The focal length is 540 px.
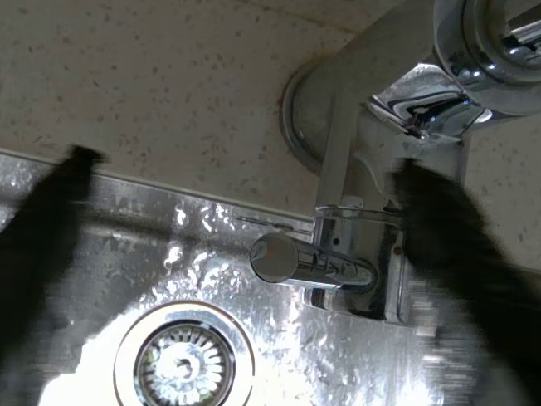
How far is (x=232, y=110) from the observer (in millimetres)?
244

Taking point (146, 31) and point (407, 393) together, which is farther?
point (407, 393)

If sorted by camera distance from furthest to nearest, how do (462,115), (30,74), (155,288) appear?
1. (155,288)
2. (30,74)
3. (462,115)

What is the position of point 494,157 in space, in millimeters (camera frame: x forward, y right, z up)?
(278, 105, 22)

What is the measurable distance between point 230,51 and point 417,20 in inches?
4.29

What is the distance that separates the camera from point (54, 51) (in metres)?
0.226

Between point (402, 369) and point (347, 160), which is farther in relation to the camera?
point (402, 369)

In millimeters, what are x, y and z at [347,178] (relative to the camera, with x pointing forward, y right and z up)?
(182, 24, 8)

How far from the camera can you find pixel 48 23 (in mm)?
226

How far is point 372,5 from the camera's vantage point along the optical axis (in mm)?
246

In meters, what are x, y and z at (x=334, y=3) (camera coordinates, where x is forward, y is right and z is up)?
(0.246, 0.027, 0.087)

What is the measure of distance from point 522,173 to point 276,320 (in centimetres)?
23.4

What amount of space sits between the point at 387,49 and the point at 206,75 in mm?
98

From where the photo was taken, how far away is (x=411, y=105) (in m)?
0.167

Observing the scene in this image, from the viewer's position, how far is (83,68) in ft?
0.752

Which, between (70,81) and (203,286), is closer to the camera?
(70,81)

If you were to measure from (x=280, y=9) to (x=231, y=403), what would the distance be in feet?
1.048

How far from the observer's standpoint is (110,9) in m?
0.232

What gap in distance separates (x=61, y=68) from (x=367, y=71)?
0.431 ft

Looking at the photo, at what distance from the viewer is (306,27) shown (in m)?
0.252

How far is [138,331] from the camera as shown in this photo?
0.425 metres

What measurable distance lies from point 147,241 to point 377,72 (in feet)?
0.964

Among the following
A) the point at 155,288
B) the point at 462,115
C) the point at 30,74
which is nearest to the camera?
the point at 462,115
